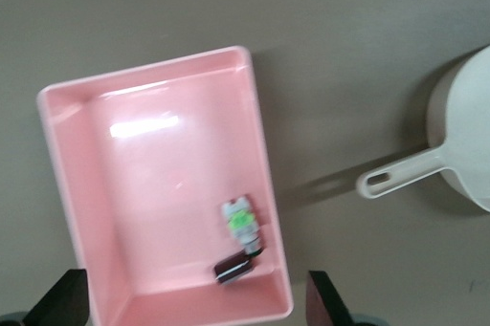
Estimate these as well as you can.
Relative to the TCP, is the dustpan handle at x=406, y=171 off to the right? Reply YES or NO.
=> YES
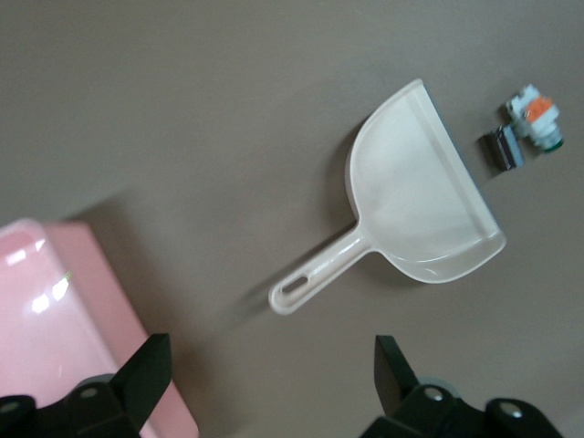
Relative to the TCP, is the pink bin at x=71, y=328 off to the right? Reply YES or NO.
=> NO
